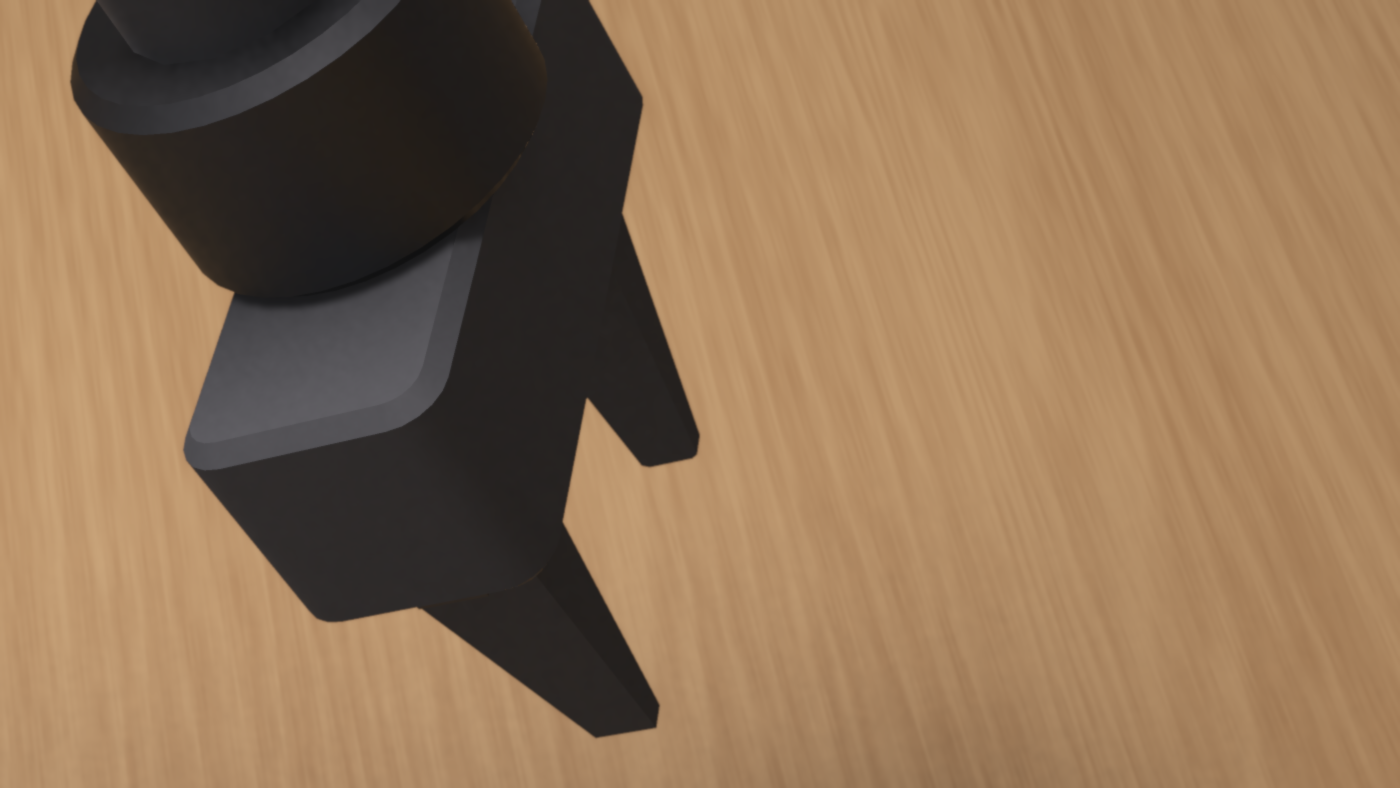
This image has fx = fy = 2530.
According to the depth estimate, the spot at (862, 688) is 74 centimeters from the camera.
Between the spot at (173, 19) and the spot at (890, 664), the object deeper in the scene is the spot at (890, 664).
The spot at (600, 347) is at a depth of 49 centimeters.
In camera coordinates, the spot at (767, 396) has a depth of 79 centimeters.
